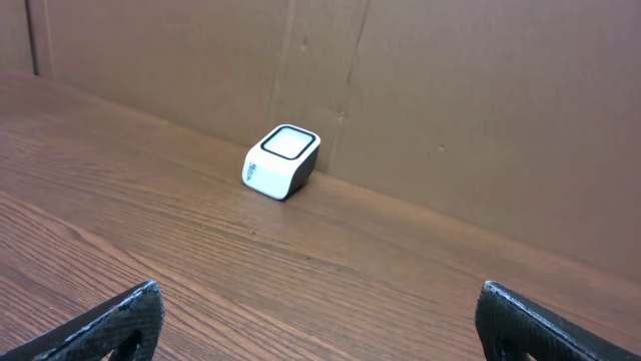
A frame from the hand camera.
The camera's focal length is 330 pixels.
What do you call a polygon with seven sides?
A heptagon

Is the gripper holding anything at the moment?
No, nothing

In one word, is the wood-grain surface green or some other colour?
Brown

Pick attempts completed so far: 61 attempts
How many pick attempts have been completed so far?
61 pick attempts have been completed so far.

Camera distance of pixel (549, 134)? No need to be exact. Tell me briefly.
The image puts pixel (549, 134) at a depth of 52 cm.

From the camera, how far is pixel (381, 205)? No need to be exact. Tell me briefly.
The distance from the camera to pixel (381, 205) is 59 cm.

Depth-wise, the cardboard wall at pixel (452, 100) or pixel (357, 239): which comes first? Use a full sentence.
Weighing the cardboard wall at pixel (452, 100) against pixel (357, 239) for camera distance, the nearer is pixel (357, 239).

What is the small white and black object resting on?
It is resting on a brown wood-grain surface.

